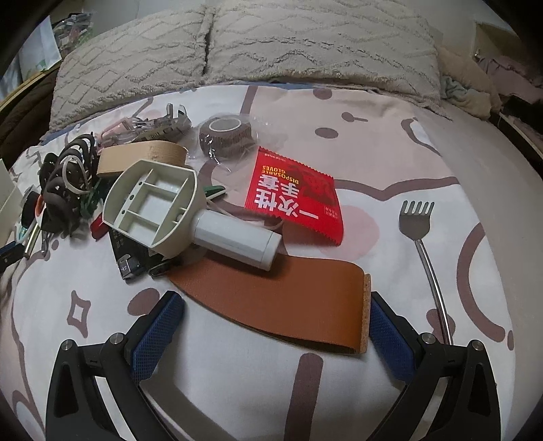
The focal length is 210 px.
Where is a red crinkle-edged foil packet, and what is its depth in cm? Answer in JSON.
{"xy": [291, 196], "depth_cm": 11.5}
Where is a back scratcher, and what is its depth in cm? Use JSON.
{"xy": [423, 244], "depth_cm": 10.8}
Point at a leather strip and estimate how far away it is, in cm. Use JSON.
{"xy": [288, 301], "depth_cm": 9.1}
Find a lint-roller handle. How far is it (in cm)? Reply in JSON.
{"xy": [190, 213], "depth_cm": 9.3}
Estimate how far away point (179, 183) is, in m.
0.105
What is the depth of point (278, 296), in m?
0.094
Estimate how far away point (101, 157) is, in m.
0.120
